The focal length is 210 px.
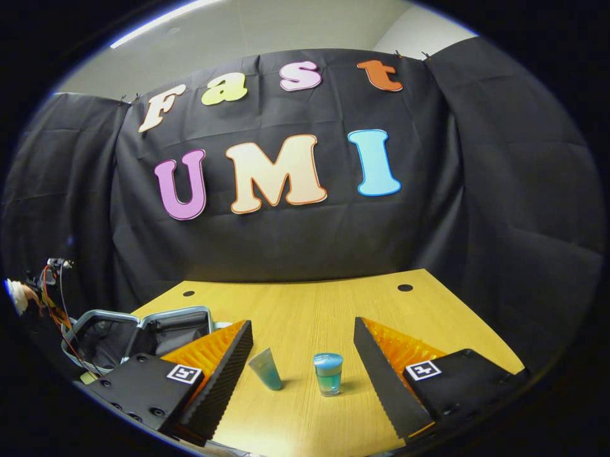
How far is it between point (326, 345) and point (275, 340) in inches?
5.26

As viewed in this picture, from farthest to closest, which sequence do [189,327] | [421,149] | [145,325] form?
[421,149] > [189,327] > [145,325]

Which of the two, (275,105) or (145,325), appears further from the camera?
(275,105)

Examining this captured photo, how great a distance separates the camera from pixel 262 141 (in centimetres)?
77.7

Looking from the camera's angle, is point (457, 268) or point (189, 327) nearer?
point (189, 327)

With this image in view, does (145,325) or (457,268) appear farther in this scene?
(457,268)

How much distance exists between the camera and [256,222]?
781 millimetres

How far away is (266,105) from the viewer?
77.1 centimetres

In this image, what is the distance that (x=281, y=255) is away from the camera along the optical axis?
0.79m

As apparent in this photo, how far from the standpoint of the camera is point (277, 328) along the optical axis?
0.50 metres

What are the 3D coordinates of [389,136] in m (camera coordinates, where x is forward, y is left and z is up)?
(0.719, -0.353, 0.439)

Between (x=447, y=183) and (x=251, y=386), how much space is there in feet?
3.32

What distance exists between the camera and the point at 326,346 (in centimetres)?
41.6

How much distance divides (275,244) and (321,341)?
456 millimetres

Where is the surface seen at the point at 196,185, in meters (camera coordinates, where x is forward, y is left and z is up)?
(0.758, 0.455, 0.208)

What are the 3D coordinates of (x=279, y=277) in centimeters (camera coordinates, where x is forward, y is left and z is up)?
(80.4, 10.2, -22.4)

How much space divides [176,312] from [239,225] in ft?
1.48

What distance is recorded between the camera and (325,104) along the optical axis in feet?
2.48

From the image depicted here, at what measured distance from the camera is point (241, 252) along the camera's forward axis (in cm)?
80.1

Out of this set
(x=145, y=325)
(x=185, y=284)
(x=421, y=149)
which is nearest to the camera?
(x=145, y=325)

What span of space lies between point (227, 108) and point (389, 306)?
1.13m

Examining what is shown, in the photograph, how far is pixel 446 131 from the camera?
26.98 inches

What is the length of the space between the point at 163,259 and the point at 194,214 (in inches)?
13.51
